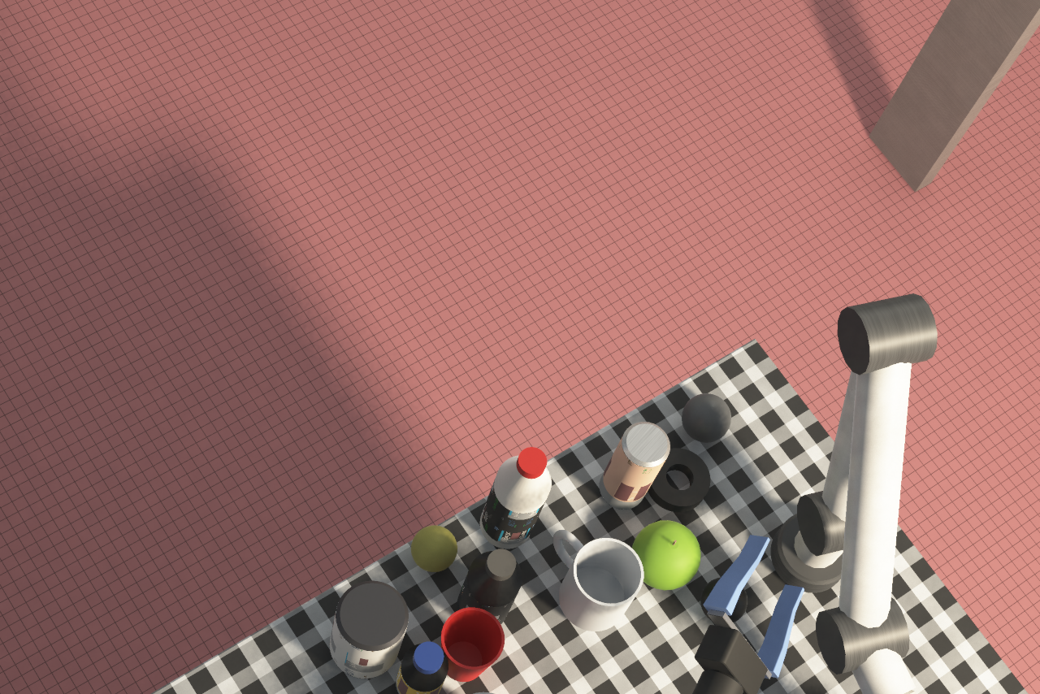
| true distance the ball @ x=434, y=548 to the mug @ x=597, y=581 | 0.19 m |
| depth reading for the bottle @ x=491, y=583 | 1.85 m |
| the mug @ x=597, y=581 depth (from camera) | 1.99 m |
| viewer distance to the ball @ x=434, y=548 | 1.93 m |
